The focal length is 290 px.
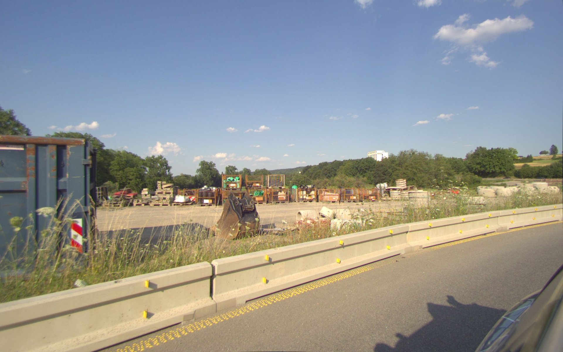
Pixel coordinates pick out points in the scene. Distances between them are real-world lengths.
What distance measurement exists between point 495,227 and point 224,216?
7.04m

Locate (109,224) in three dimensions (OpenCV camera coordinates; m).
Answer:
(-6.09, 1.80, 10.56)

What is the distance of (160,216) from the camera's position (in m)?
13.0

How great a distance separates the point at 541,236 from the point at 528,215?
6.34 ft

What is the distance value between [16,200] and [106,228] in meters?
5.58

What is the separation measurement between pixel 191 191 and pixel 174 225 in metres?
11.0

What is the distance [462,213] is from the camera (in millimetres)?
7660

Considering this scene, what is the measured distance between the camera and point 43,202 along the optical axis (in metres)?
4.47

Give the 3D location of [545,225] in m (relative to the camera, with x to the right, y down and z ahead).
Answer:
(7.61, 1.45, 8.27)

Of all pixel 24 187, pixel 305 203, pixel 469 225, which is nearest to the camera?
pixel 24 187

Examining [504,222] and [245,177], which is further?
[245,177]

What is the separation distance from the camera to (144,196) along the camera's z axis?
20130mm

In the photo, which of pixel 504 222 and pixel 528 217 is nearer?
pixel 504 222

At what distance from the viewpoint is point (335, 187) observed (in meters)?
23.1

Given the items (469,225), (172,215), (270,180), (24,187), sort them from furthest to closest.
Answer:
(270,180)
(172,215)
(469,225)
(24,187)

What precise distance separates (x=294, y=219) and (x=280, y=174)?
9.91 metres

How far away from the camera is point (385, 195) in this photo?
23.1 meters

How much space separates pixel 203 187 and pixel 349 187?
450 inches

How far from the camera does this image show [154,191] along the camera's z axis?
20769 mm

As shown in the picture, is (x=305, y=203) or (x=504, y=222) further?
(x=305, y=203)

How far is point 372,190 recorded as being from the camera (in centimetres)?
2220

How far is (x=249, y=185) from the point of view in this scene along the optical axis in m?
20.8

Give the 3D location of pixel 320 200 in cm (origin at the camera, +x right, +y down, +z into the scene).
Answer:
(313, 195, 2150)
